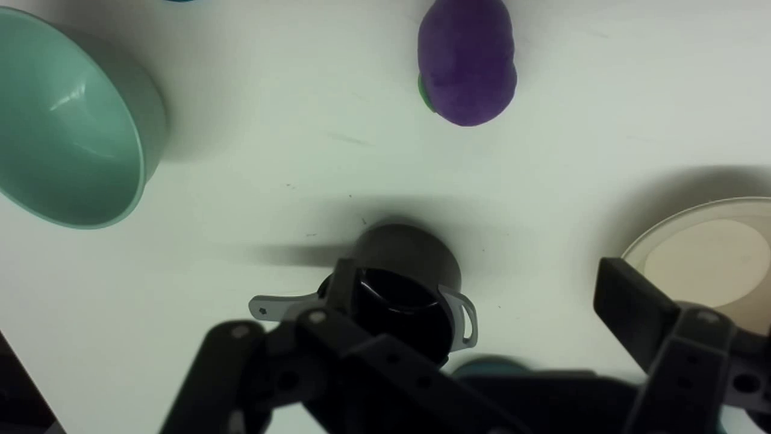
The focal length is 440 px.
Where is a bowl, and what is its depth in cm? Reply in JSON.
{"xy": [81, 104], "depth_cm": 38.8}
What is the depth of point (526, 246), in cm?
39.0
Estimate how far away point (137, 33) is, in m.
0.365
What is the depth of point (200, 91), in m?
0.380
